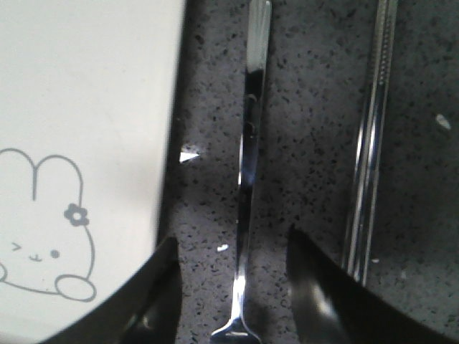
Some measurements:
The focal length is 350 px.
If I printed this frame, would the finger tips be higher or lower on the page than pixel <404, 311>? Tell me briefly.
In the frame, the finger tips appear higher than pixel <404, 311>.
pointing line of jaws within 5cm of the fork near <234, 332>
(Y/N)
N.
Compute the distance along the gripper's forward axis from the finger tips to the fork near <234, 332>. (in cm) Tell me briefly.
Approx. 3.2cm.
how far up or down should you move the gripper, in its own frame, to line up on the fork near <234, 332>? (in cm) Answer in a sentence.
Shift 6.3cm down.
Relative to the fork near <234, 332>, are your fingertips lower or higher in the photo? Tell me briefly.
In the photo, the fingertips appear higher than the fork near <234, 332>.
